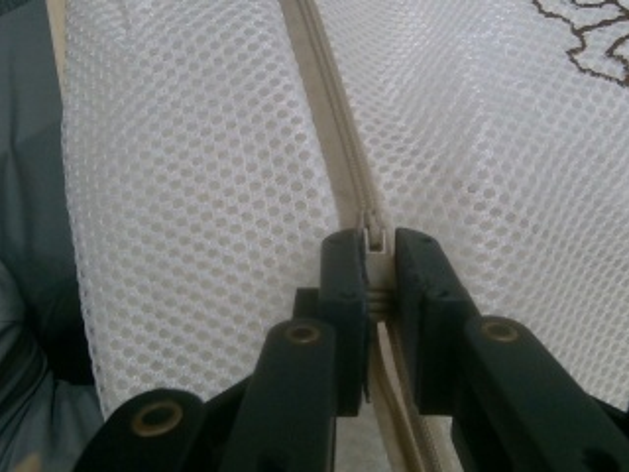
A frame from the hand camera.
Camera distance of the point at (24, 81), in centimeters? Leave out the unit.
24.1
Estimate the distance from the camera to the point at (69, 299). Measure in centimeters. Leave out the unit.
27.7
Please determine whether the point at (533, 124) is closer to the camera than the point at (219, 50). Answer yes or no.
no
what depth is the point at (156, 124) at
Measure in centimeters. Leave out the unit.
9.8
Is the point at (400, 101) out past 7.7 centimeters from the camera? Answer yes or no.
yes
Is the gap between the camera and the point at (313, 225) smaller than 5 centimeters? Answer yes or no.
no
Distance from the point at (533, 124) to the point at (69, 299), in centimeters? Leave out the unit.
27.8
